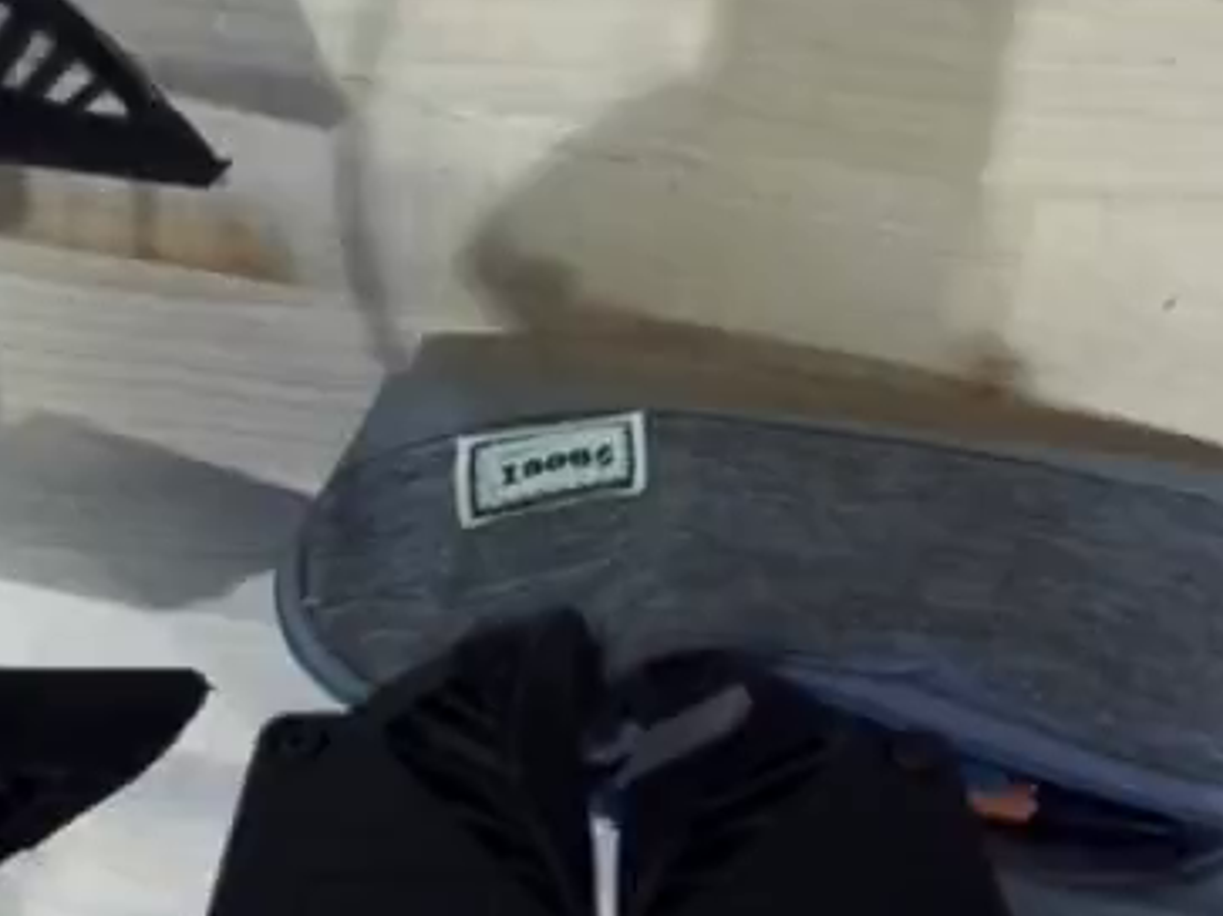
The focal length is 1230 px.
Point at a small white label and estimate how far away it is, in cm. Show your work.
Pixel: (557, 463)
Edge pixels: (457, 483), (643, 452)
Span in the image = √((643 − 457)² + (483 − 452)²) = 189 px
Real span ≈ 3.5 cm
Distance = focal length × real span ÷ span in the image = 1230 × 3.5 ÷ 189 = 22.8 cm
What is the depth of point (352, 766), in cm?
14.0
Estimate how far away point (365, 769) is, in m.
0.139
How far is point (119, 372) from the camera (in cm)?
30.1
